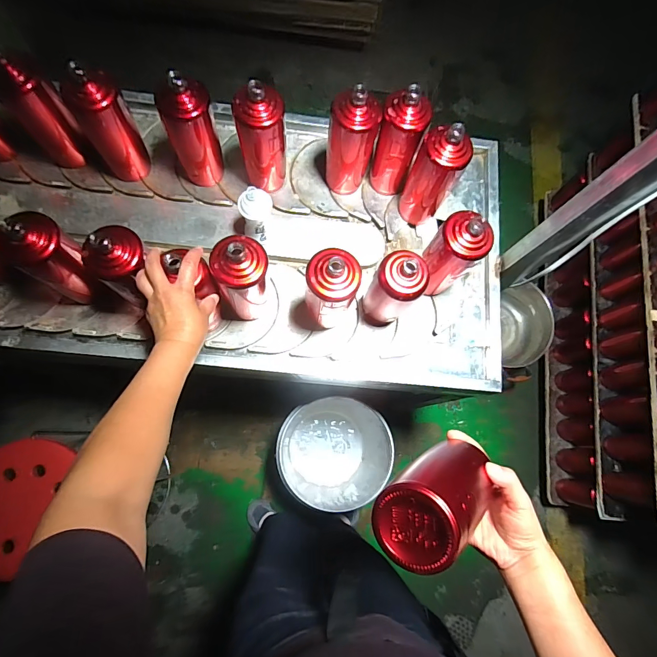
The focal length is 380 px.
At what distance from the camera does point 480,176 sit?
85.3cm

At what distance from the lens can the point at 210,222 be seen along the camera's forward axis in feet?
2.45

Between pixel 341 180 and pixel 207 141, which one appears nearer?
pixel 207 141

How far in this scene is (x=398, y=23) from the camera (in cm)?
184.5

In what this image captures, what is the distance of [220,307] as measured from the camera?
66.0 cm

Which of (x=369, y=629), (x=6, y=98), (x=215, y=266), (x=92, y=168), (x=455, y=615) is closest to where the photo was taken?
(x=369, y=629)

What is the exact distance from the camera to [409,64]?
1.95m

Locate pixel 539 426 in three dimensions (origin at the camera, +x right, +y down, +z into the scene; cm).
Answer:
(81.6, 38.3, 141.4)

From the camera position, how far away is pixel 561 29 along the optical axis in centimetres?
176.2

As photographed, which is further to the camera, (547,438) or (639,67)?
(639,67)

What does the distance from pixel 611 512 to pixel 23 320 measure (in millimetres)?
1508

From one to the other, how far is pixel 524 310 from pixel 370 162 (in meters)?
0.92

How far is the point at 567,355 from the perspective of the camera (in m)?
1.42

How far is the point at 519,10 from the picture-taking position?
1.81 m

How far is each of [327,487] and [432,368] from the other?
73.0 cm

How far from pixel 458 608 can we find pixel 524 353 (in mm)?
939

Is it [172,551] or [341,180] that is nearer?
[341,180]

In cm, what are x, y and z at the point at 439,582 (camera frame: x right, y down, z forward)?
(39.1, 89.4, 123.0)

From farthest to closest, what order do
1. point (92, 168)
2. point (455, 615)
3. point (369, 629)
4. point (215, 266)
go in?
point (455, 615) → point (92, 168) → point (215, 266) → point (369, 629)

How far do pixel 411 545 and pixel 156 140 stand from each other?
856mm

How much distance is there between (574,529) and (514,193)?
147.7 cm

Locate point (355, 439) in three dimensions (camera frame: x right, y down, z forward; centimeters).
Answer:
(9.6, 39.9, 129.1)

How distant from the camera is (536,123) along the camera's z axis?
6.468 ft
